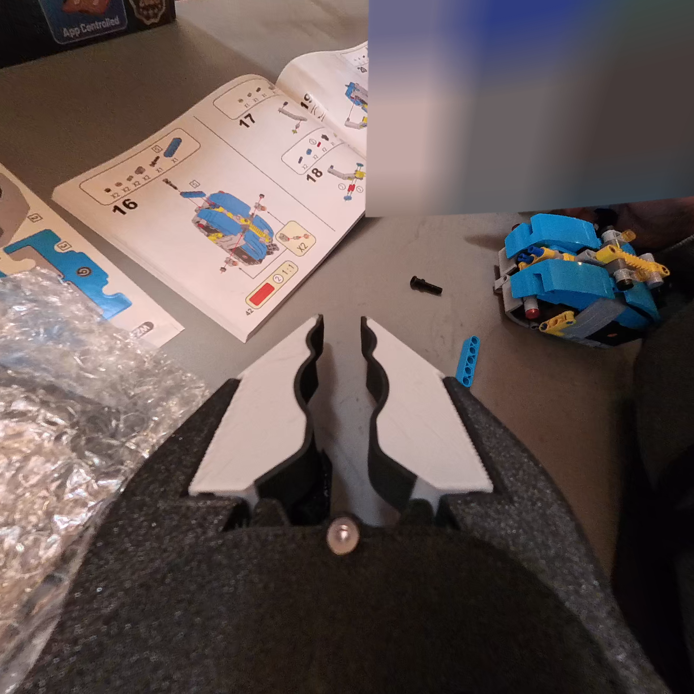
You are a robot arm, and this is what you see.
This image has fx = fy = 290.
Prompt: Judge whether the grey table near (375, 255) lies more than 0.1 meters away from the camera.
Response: yes

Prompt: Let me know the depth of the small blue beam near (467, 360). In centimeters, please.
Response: 19.7 centimeters, roughly.

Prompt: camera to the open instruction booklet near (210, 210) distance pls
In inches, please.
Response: Its depth is about 6.9 inches.

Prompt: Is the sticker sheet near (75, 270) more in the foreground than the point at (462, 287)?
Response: yes

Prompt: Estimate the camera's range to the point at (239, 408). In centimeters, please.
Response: 8.3 centimeters.

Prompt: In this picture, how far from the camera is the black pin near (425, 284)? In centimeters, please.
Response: Depth: 20.6 centimeters.

